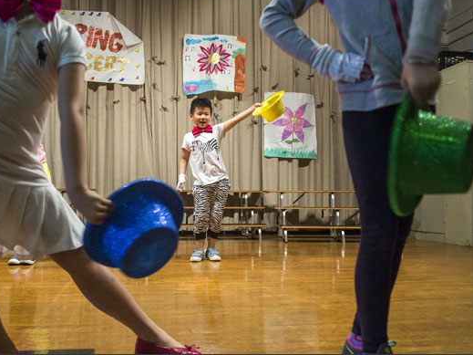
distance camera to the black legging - 1.64 meters.
